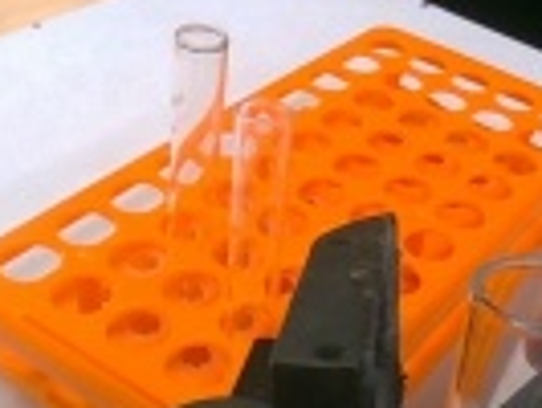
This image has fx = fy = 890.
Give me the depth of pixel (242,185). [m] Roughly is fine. 0.24 m
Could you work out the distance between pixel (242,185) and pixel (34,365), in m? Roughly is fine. 0.08 m
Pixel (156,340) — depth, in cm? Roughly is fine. 26 cm
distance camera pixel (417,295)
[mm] 274 mm
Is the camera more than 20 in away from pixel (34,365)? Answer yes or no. no
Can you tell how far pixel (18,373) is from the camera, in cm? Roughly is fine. 28 cm
